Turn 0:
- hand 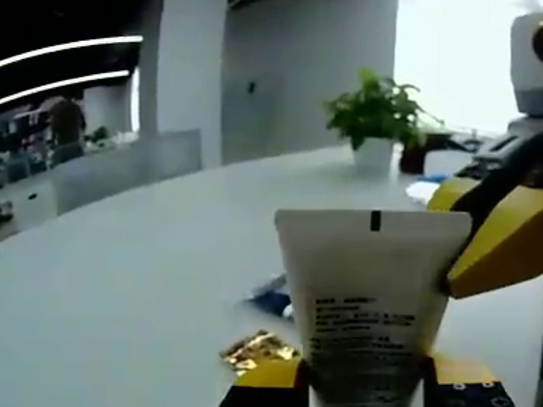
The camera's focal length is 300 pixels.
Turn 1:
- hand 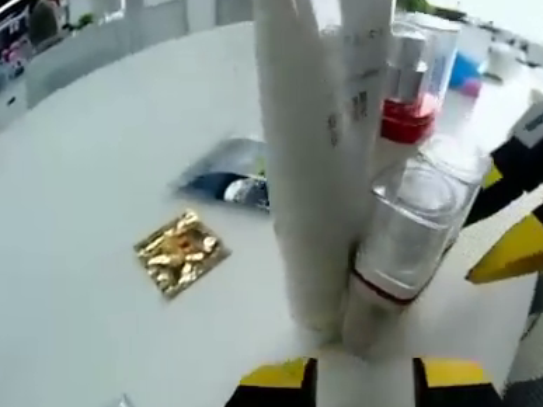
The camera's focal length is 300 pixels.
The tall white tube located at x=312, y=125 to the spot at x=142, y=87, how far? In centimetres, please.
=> Roughly 59 centimetres in a straight line.
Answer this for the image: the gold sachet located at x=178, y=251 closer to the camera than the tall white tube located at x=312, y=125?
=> No.
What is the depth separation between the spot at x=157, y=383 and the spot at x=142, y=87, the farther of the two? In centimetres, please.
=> Just about 38 centimetres.
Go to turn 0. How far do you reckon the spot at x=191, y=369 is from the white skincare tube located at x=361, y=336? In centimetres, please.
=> 23 centimetres or so.
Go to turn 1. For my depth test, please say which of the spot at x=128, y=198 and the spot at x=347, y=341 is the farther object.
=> It would be the spot at x=128, y=198.
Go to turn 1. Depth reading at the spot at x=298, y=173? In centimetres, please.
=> Looks like 7 centimetres.
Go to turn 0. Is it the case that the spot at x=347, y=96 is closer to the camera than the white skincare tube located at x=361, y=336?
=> No.
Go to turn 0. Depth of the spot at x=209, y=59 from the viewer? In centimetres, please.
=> Roughly 256 centimetres from the viewpoint.
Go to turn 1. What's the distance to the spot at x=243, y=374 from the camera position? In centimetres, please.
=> Estimated at 16 centimetres.
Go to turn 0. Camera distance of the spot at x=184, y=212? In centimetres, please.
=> The camera is 70 centimetres from the spot at x=184, y=212.
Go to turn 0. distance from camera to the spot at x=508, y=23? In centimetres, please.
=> Roughly 134 centimetres from the viewpoint.
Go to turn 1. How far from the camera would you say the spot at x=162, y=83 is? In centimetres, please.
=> That's 53 centimetres.
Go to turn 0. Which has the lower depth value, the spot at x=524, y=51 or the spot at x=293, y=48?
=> It's the spot at x=524, y=51.
